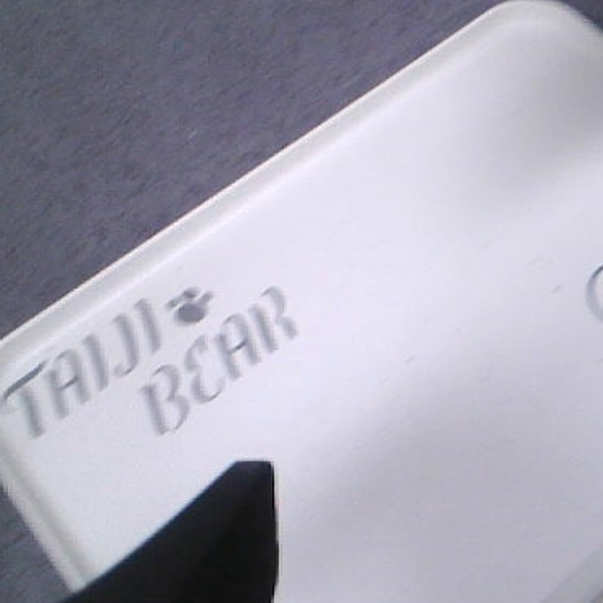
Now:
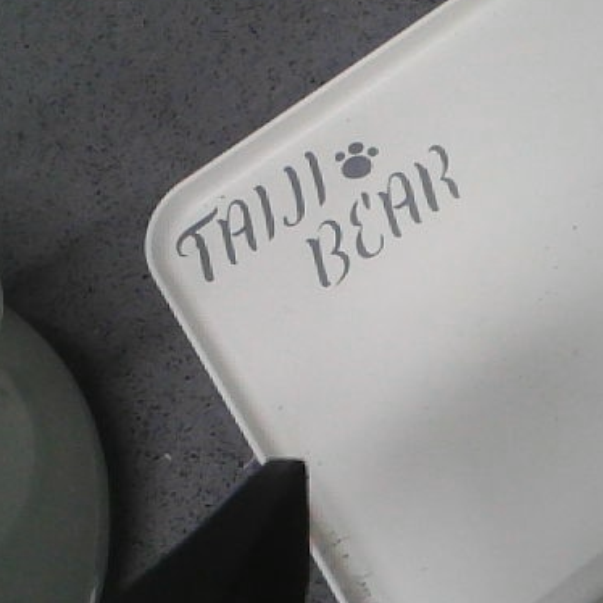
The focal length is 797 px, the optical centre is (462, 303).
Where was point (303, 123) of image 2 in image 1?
[133, 274]
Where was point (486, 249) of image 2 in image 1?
[325, 386]
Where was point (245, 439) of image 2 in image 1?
hidden
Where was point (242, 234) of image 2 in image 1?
[72, 386]
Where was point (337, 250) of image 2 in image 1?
[175, 395]
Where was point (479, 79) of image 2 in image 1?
[312, 225]
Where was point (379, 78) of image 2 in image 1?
[214, 226]
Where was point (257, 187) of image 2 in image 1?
[86, 338]
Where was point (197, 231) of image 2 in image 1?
[23, 386]
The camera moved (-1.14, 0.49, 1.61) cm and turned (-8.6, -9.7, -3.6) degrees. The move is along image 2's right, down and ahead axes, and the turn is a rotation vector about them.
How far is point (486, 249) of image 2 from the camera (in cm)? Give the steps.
Match in image 1: (325, 386)
Lens distortion: small
Without the rotation = (325, 386) rotated by (8.6, 9.7, 3.6) degrees = (461, 261)
Shift in x = 461 - 486 = -25 px
Pixels from centre = 461 - 462 = -1 px
Depth = (focal length * move right - pixels from centre * move ahead) / shift = (797 * (-1.14) - (-1) * 1.61) / (-25) = (-908.58 - (-1.61)) / (-25) = -906.97 / (-25) = 36.3 cm
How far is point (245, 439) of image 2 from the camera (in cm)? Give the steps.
Match in image 1: hidden, so can't triangulate
Depth by eye ≈ 35.6 cm
